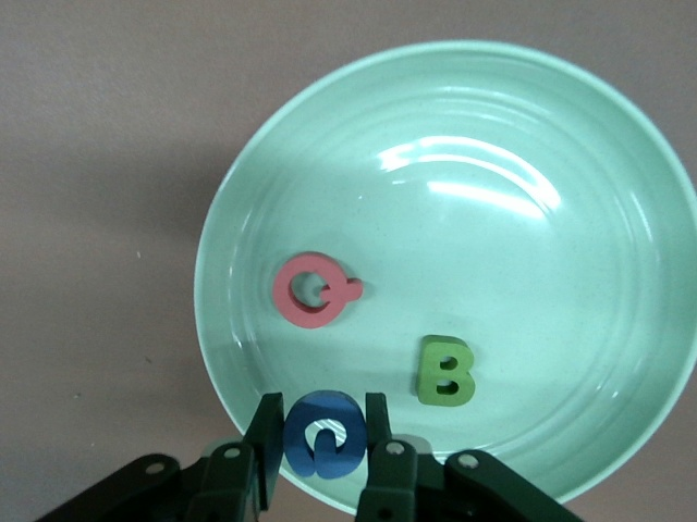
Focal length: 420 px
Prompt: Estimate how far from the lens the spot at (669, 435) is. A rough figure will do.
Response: 196 mm.

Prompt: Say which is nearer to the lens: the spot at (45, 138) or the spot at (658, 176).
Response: The spot at (658, 176).

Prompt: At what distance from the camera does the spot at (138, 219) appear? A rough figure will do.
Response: 187 mm.

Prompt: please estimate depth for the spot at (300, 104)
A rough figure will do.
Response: 155 mm.

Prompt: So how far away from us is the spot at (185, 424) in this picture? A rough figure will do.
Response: 206 mm.

